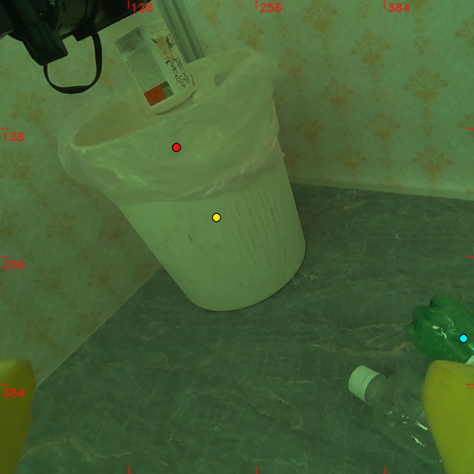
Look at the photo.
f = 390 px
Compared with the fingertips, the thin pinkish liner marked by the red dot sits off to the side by 5.5 centimetres left.
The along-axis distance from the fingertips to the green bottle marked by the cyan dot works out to 20.3 centimetres.
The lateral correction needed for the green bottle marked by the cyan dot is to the right.
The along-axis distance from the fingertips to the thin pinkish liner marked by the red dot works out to 32.9 centimetres.
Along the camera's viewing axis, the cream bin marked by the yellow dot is 46.5 centimetres out.
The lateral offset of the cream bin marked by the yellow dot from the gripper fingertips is 1.5 centimetres left.
